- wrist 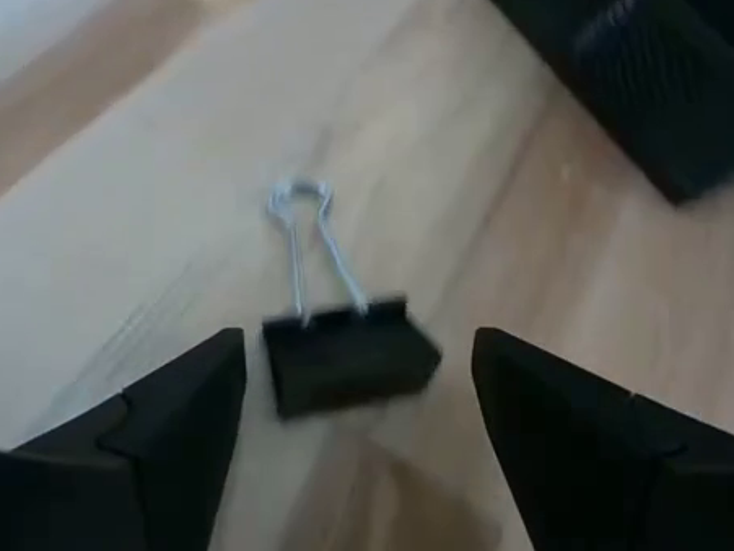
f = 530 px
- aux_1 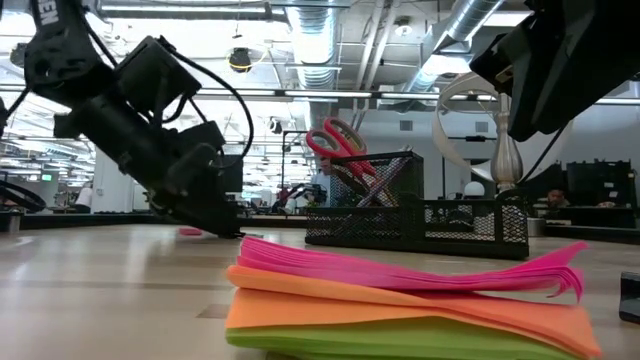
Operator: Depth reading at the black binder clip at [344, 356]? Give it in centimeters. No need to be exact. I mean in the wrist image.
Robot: About 11 cm.
